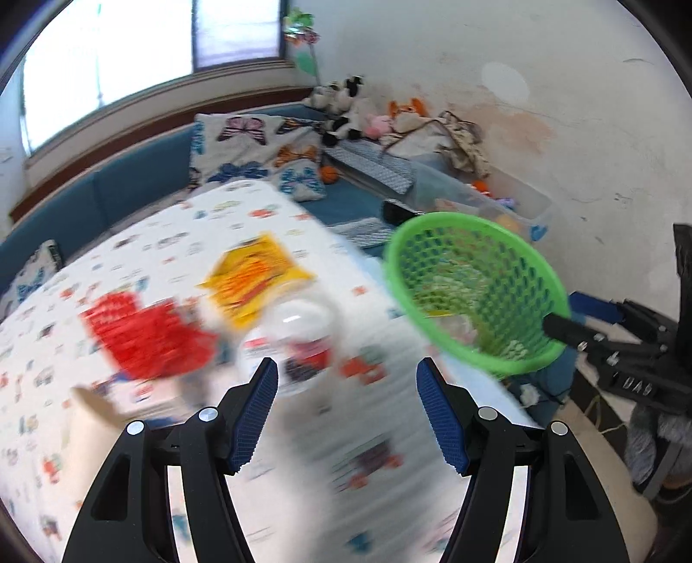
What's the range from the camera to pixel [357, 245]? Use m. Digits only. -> 0.81
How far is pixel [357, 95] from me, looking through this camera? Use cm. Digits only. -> 96
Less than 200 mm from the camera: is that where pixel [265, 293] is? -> no
